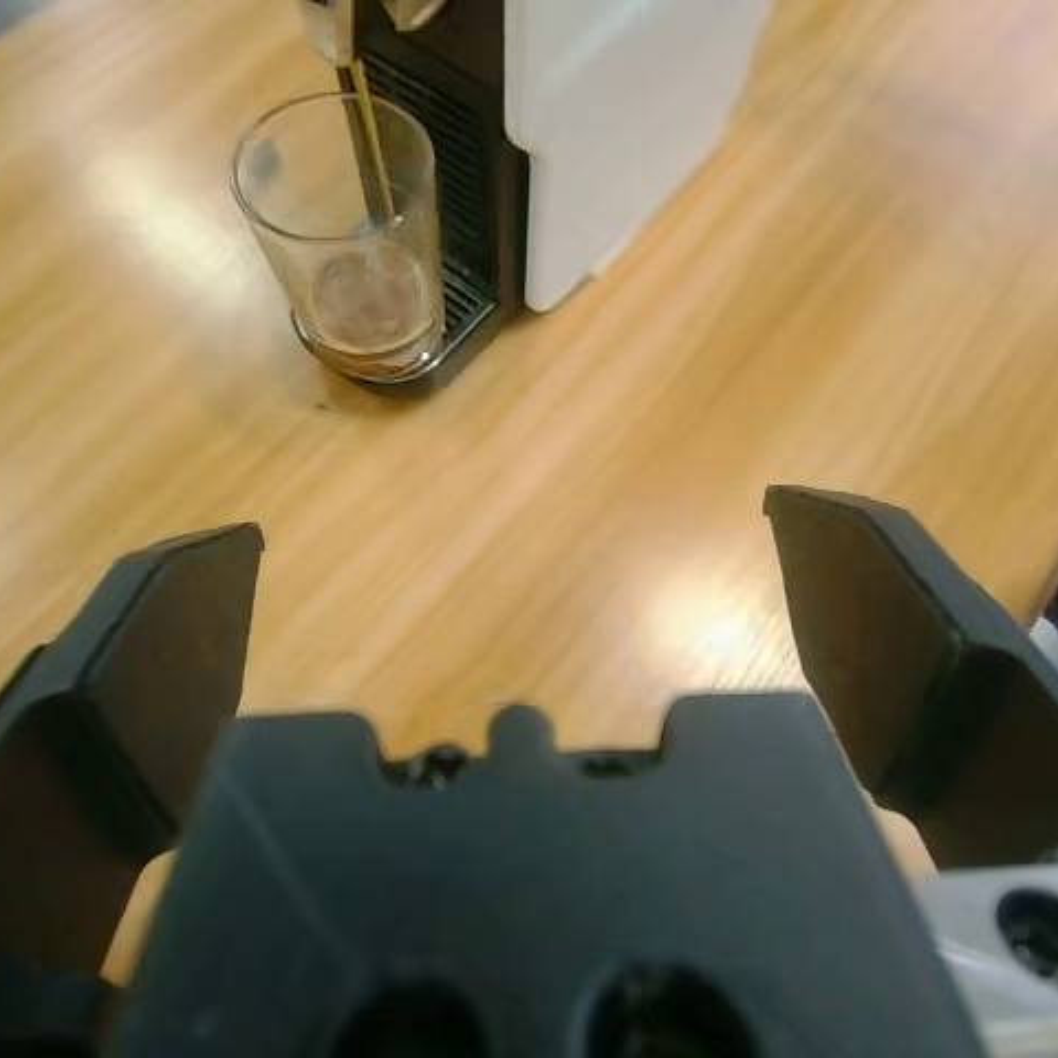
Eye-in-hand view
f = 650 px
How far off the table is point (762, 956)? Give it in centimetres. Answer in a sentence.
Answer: It's 23.7cm up.
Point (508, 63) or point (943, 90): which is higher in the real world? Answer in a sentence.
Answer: It's point (508, 63).
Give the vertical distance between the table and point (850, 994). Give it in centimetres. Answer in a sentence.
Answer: It's 23.9cm up.
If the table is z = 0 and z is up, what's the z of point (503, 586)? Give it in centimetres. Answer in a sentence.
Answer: Its height is 0.0cm.
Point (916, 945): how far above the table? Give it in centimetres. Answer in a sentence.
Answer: Its height is 23.7cm.
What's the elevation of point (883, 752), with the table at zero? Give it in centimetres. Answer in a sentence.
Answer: Its height is 19.8cm.
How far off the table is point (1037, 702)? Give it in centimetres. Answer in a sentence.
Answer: Its height is 21.6cm.
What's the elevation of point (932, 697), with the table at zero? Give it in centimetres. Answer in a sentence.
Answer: Its height is 20.8cm.
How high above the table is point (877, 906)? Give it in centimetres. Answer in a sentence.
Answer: Its height is 23.6cm.
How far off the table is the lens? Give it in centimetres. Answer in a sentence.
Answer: The camera is at 28.4cm.
